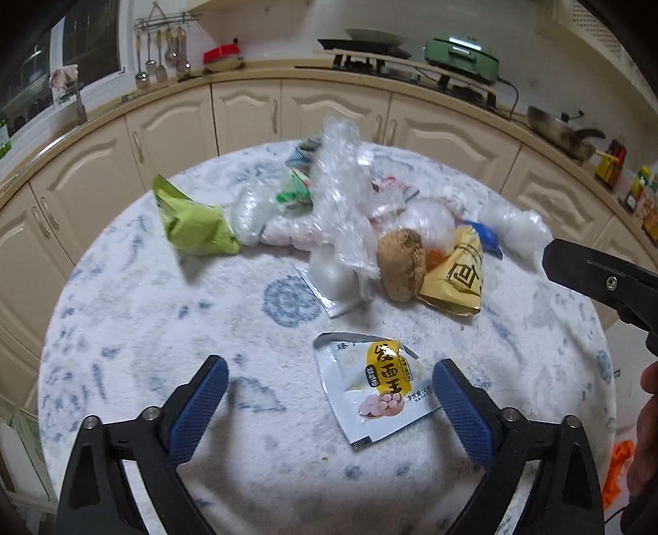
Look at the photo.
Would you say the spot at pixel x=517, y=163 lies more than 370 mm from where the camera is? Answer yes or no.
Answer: Yes.
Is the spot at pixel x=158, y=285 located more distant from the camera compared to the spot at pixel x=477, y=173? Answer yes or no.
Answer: No.
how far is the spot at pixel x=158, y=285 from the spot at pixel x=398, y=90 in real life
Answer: That's roughly 828 mm.
